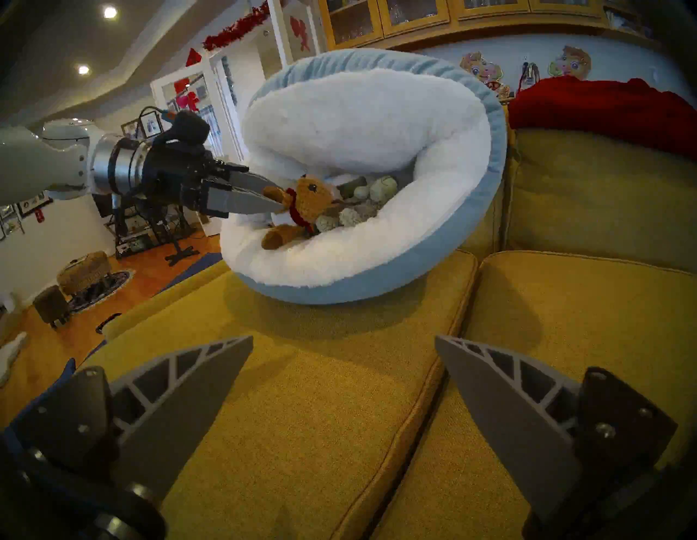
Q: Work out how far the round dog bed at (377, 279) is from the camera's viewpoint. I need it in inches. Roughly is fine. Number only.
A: 12
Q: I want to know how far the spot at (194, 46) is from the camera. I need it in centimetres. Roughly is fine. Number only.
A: 250
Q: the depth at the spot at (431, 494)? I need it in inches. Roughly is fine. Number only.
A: 7
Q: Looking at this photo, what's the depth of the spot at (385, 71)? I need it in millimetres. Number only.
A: 267
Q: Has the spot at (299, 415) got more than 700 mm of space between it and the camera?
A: No.
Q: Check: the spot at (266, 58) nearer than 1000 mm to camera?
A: No.
